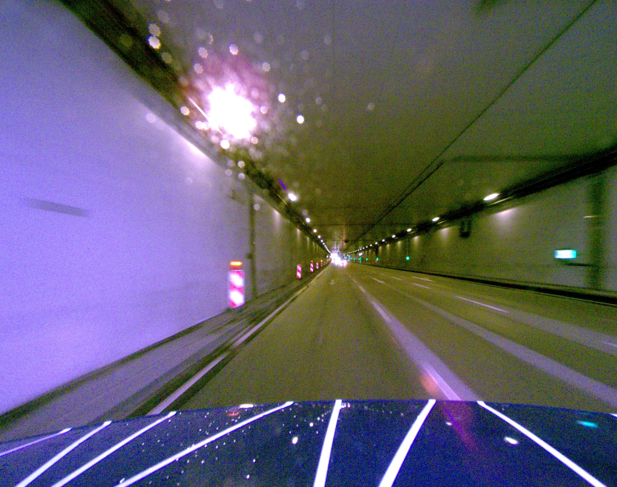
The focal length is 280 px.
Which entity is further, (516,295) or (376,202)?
(376,202)

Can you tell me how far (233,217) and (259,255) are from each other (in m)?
3.04

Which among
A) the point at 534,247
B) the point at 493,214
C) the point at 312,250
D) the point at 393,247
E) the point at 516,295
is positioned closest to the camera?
the point at 516,295

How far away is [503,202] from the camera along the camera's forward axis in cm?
1444

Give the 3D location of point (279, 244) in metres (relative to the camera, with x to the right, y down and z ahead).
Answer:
(-1.53, 0.06, 15.45)

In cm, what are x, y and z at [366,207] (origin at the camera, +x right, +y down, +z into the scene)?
(400, -244, 1868)

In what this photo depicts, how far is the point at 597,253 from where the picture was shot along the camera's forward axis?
29.2ft

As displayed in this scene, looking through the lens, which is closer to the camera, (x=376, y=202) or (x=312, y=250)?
(x=376, y=202)

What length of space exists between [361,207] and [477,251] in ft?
27.1

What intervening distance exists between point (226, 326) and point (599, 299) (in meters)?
10.9

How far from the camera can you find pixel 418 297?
400 inches

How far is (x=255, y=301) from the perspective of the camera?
10.6 metres

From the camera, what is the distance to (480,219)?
55.7ft

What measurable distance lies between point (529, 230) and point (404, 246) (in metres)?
24.8

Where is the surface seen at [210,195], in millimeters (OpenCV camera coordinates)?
(-2441, -1182, 7405)

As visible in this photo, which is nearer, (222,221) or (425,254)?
(222,221)

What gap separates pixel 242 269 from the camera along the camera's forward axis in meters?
9.64

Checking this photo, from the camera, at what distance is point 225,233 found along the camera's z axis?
27.2ft

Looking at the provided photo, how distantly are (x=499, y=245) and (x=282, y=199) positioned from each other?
12.7 metres

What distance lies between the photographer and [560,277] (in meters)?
10.5

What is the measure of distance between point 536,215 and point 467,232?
263 inches

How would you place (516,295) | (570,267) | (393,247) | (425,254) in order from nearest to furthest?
(516,295) → (570,267) → (425,254) → (393,247)

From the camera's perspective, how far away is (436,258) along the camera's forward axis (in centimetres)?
2498
